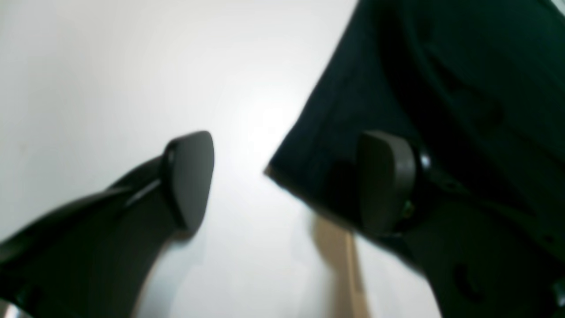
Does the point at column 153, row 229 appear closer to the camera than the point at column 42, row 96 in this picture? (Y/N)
Y

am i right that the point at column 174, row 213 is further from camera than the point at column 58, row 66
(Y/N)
N

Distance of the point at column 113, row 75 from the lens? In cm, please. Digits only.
12.3

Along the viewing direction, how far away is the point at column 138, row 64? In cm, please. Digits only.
12.8

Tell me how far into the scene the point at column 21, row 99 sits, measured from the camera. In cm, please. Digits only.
10.9

